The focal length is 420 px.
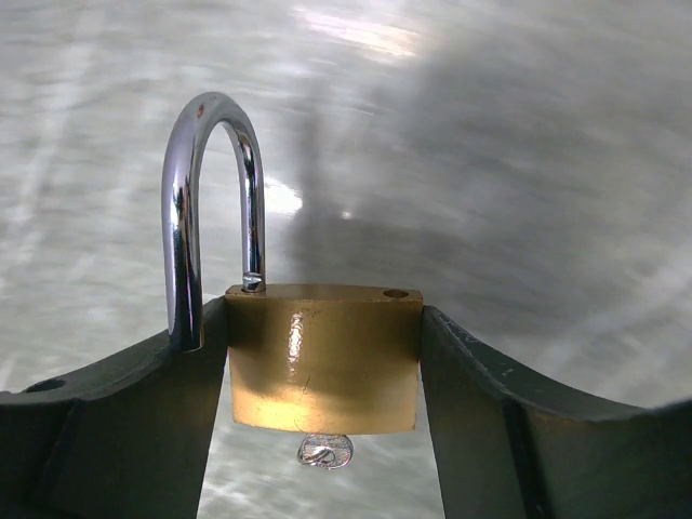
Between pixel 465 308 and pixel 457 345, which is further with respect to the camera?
pixel 465 308

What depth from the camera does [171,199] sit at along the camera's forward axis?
0.092 metres

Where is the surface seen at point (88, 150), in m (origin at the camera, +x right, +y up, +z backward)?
(-0.111, 0.048, -0.182)

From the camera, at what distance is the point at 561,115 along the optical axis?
14.6cm

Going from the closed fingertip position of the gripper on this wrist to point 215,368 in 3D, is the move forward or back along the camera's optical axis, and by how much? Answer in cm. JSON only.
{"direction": "back", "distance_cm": 2.4}

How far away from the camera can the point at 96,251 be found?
201 mm

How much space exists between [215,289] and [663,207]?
0.603 feet

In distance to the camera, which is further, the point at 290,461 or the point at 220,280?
the point at 290,461

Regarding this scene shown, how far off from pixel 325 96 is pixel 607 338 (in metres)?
0.149

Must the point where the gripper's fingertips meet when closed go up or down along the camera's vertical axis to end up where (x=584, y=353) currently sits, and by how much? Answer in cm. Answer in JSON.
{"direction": "down", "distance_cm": 2.1}

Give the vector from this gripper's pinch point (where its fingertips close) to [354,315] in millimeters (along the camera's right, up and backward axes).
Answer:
(9, 1, 16)

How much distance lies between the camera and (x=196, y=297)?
0.100 m

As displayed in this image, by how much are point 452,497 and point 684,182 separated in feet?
0.441

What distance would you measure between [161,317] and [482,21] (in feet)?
0.614

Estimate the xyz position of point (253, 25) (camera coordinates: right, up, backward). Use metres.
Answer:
(-0.033, 0.086, -0.152)

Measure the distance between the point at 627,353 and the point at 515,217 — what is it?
77 mm

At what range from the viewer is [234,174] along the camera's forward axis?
0.573 feet

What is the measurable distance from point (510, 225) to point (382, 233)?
5.0cm

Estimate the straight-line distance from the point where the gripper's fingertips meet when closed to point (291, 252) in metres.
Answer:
0.044

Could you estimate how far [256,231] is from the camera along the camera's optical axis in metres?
0.140

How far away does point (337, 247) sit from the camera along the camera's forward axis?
178mm

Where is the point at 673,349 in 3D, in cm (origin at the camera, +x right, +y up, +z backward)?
(13.3, -3.6, -17.0)

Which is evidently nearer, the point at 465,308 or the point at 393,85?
the point at 393,85

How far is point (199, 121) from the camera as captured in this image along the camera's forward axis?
0.097 m

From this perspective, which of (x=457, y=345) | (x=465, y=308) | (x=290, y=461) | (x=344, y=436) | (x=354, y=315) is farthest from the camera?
(x=290, y=461)

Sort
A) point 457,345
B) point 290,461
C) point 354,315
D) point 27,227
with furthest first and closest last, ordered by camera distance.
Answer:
point 290,461, point 27,227, point 354,315, point 457,345

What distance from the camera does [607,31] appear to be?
135 mm
